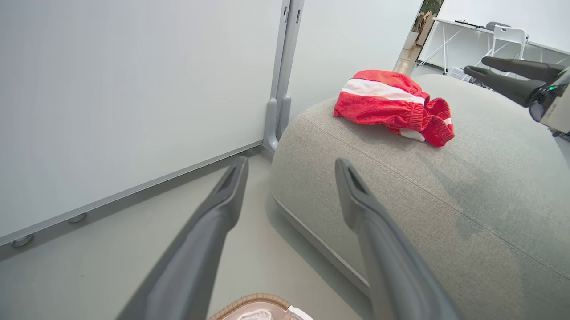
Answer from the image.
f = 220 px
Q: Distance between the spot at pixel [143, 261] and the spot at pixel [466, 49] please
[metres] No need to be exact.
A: 3.86
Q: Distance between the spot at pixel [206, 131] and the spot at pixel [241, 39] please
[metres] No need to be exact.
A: 0.25
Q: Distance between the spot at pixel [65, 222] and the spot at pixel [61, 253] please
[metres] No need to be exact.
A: 0.09
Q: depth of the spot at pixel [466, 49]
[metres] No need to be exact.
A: 2.74
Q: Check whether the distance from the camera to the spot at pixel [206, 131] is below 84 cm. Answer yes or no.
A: Yes.
